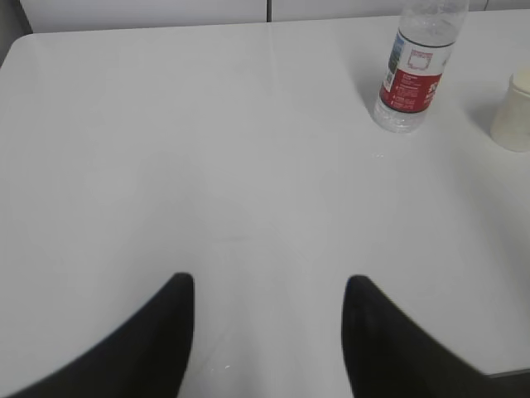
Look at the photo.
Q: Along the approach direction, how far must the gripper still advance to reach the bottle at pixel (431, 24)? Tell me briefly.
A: Around 33.2 cm forward.
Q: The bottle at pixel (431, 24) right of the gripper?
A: Yes
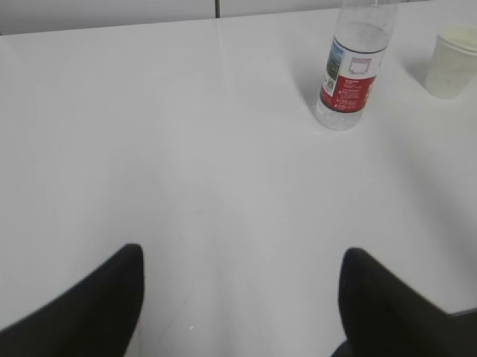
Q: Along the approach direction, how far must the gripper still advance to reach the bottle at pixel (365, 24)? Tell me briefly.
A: Around 33.5 cm forward.
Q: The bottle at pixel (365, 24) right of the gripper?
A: Yes
